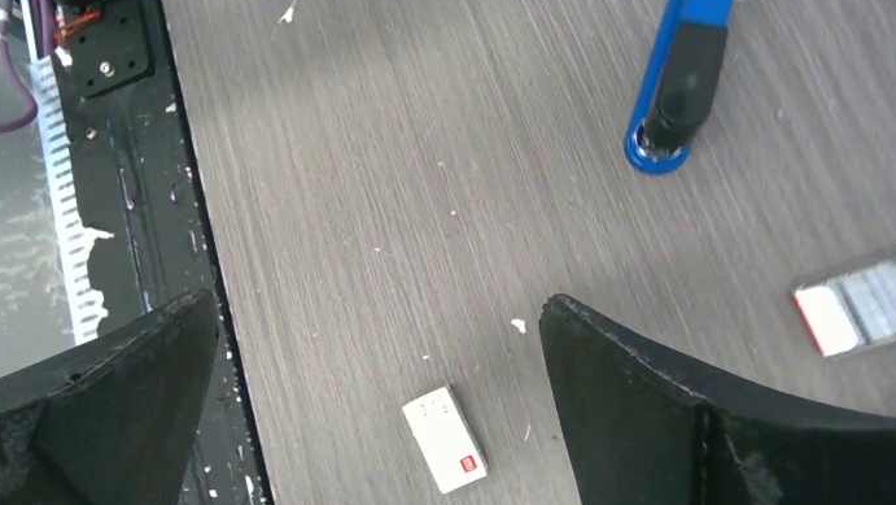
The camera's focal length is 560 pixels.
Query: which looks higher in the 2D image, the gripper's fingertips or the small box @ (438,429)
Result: the gripper's fingertips
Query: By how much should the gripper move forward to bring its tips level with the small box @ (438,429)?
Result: 4.6 centimeters
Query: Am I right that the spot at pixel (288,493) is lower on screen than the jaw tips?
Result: yes
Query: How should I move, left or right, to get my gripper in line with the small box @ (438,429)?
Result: right
